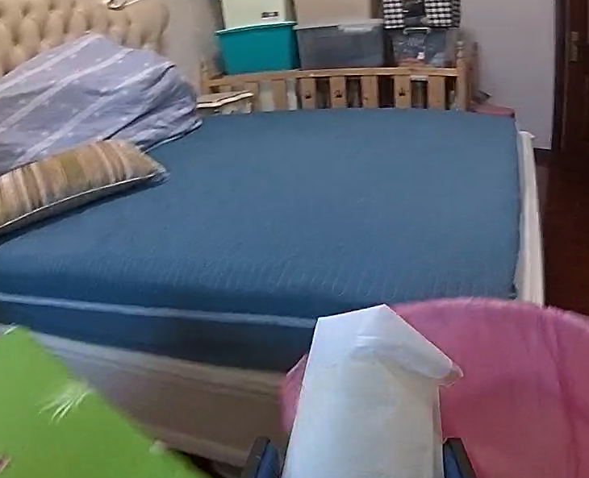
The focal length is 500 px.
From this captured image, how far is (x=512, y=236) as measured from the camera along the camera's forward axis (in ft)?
2.85

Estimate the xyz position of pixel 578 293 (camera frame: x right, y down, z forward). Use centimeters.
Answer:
(114.4, 18.3, 177.6)

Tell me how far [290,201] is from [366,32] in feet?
7.37

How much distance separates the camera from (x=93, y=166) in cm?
125.7

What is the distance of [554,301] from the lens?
5.682 feet

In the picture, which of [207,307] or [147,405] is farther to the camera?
[147,405]

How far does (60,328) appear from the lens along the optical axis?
0.99 metres

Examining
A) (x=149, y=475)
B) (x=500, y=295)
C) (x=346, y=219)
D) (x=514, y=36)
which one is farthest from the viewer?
(x=514, y=36)

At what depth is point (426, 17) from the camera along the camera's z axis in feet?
8.88

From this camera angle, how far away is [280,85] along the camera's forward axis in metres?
3.27

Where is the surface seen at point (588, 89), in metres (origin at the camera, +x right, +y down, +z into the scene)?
(2.002, -1.159, 2.978)

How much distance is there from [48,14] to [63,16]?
0.10 m

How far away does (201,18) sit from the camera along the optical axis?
3.23 meters

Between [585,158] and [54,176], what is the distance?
11.076ft

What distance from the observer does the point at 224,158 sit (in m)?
1.51

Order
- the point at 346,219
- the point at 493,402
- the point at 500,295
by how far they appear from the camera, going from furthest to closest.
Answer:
the point at 346,219 → the point at 500,295 → the point at 493,402

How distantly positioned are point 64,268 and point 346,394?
975 millimetres

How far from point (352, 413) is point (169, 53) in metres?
3.25

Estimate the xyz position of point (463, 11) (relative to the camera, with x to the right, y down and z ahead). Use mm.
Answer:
(1208, -1795, 3386)

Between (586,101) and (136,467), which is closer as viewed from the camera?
(136,467)

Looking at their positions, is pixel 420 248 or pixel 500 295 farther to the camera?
pixel 420 248

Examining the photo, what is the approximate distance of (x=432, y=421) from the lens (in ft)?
0.35

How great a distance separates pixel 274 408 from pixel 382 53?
2.63 meters
